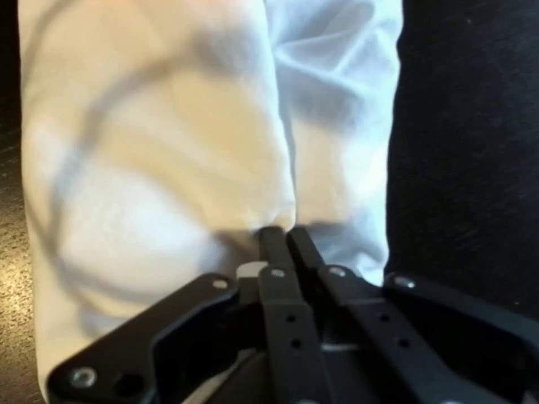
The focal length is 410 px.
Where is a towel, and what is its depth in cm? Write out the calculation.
Pixel: (209, 102)
Endpoints: (24, 196), (385, 196)
Span in the image = 385 - 24 = 361 px
Physical span ≈ 14.5 cm
Depth = focal length · physical span / span in the image = 410 · 14.5 / 361 = 16.5 cm
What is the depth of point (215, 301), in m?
0.113
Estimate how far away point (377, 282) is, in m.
0.173
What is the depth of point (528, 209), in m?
0.204
